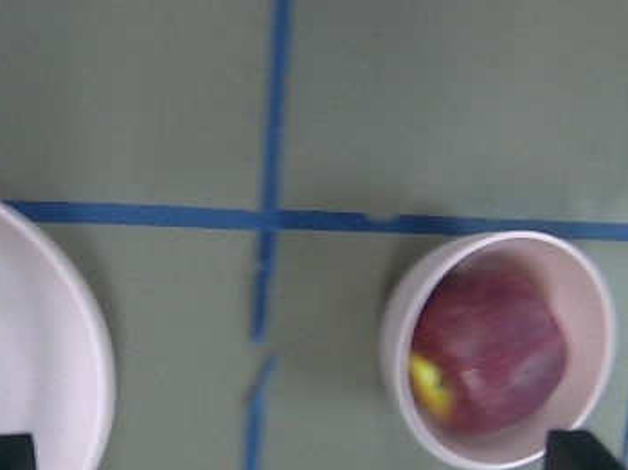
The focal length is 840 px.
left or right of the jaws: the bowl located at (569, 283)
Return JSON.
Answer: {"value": "right"}
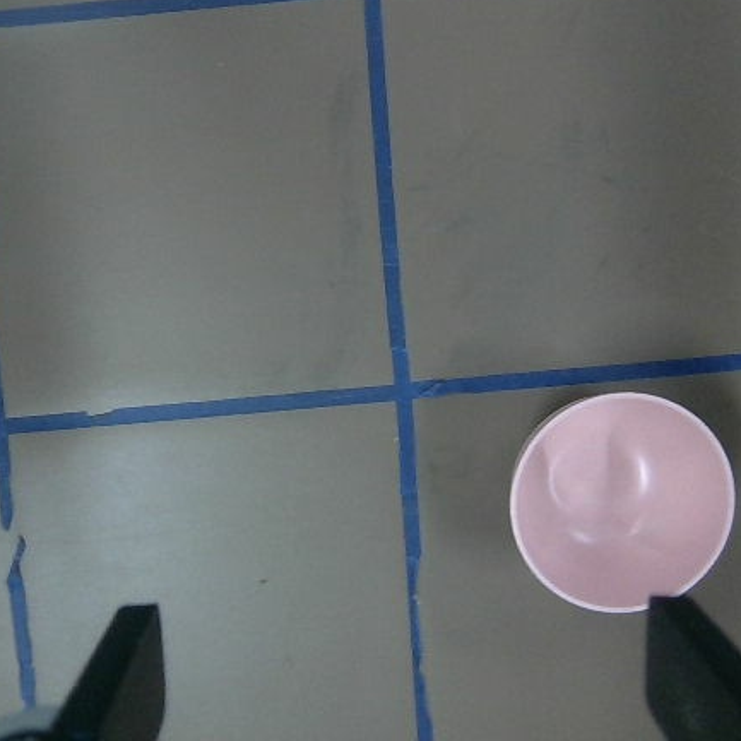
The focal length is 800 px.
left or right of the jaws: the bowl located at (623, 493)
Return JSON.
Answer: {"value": "right"}
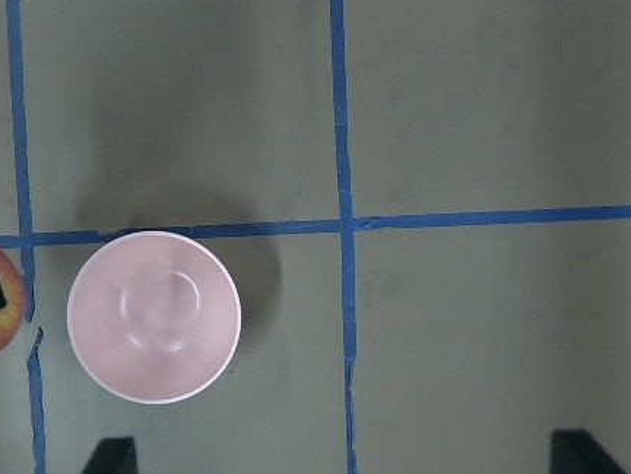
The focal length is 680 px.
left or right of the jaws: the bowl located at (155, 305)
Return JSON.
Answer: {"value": "left"}
